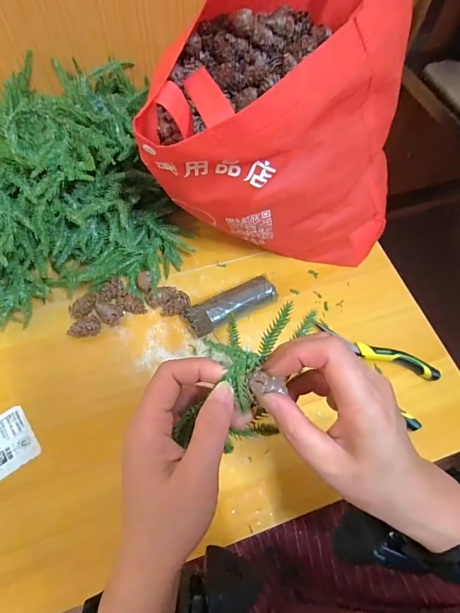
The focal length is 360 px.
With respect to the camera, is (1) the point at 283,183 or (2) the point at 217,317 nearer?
(1) the point at 283,183

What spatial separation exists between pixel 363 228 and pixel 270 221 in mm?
140

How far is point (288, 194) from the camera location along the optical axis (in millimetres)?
357

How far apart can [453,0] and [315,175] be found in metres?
0.47

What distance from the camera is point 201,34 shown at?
447 millimetres

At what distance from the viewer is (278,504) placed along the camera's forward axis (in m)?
0.35

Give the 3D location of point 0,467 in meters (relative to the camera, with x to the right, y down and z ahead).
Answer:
(-0.222, 0.155, 0.347)

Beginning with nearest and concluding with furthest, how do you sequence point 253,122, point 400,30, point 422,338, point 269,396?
point 269,396, point 253,122, point 400,30, point 422,338

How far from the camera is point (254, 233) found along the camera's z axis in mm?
418

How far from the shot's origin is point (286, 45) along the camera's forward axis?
0.46 m

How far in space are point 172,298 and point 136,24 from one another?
37.9cm

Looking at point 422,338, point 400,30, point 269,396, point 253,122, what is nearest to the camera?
point 269,396

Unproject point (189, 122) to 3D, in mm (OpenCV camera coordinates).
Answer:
(-35, -160, 312)

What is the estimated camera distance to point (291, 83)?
28.5 cm

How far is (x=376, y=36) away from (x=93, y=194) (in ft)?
1.10

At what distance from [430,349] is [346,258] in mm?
153

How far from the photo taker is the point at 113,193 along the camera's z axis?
0.41m

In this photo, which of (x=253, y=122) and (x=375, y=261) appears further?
(x=375, y=261)

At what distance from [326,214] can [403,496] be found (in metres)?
0.30

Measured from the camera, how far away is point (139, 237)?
1.460 feet

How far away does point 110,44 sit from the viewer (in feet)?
1.62

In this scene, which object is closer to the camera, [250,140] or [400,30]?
[250,140]

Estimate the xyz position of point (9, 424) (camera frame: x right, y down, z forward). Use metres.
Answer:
(-0.226, 0.121, 0.369)
